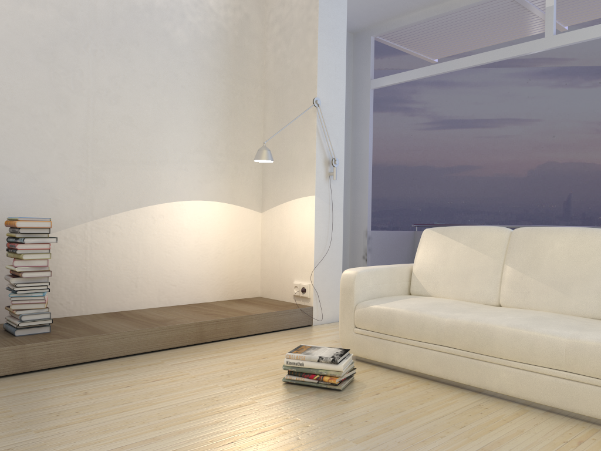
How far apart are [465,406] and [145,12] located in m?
3.57

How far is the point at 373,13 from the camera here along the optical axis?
6.73 meters

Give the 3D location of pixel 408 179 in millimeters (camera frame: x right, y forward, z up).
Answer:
(2183, 10494, 917)

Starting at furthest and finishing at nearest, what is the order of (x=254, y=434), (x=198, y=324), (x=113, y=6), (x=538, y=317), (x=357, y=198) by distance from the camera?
1. (x=357, y=198)
2. (x=113, y=6)
3. (x=198, y=324)
4. (x=538, y=317)
5. (x=254, y=434)

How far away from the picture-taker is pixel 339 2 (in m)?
4.50

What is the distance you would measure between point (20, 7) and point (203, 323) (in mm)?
2428

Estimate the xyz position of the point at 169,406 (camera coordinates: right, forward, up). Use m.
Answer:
(-0.60, 2.39, -0.83)

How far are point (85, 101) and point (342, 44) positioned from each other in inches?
85.6

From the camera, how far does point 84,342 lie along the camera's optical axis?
3.06 metres

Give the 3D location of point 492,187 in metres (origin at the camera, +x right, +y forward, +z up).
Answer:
(3.79, 10.30, 0.76)

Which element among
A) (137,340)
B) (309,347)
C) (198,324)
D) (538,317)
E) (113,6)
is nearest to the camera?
(538,317)

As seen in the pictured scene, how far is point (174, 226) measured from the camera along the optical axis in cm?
424

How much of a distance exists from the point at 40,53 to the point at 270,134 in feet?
6.46

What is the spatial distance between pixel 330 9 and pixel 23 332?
338 centimetres

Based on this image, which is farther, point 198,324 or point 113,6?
point 113,6

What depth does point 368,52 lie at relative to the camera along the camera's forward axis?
7.25 meters

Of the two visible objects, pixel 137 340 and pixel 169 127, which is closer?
pixel 137 340

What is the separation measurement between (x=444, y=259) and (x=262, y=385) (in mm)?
1497

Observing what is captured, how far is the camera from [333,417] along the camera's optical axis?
2.29 meters

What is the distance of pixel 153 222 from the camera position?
162 inches

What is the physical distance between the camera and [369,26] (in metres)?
7.17

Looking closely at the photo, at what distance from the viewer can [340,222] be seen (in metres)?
4.55

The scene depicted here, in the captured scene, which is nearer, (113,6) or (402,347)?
(402,347)
